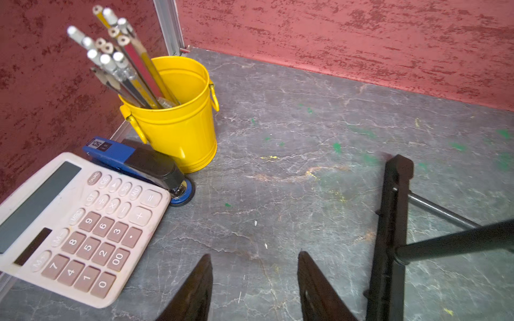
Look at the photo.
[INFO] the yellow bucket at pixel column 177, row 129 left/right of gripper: left
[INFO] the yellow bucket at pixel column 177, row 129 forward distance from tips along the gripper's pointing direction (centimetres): 13.3
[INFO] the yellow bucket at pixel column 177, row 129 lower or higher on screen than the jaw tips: higher
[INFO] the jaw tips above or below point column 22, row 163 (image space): below
